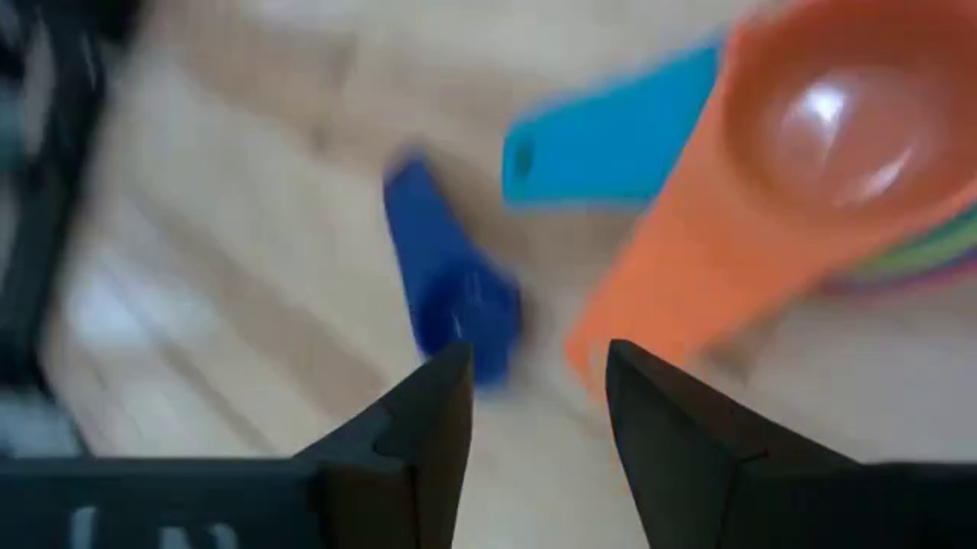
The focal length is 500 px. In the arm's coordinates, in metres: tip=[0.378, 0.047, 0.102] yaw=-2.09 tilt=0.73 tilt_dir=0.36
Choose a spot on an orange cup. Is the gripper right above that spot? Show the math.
Orange cup: pixel (805, 134)
Going straight down, the gripper lands at: (674, 342)
Offset right in the image ≈ 0.049 m
Offset up in the image ≈ 0.058 m
Image right, in the arm's axes = (cos(yaw), sin(yaw)) = (cos(-2.09), sin(-2.09)) = (-0.496, -0.868)
Image up, in the arm's axes = (-sin(yaw), cos(yaw)) = (0.868, -0.496)
Move = offset right × image right + offset up × image up = 0.049 × (-0.496, -0.868) + 0.058 × (0.868, -0.496) = (0.026, -0.071) m
New position = tip + move = (0.378, 0.047) + (0.026, -0.071) = (0.404, -0.024) m
Distance to move = √(0.026² + (-0.071)²) = 0.076 m
Lined up (within 0.02 m)? 0.076 ≥ 0.02, so no
